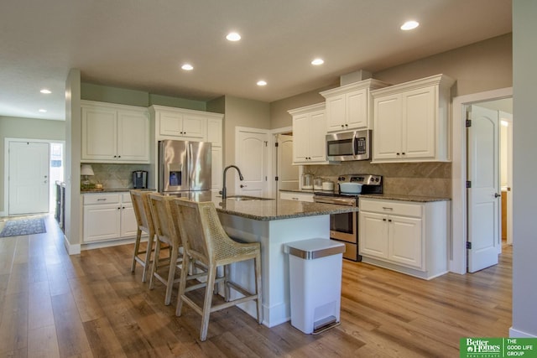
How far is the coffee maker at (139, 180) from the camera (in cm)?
546.9
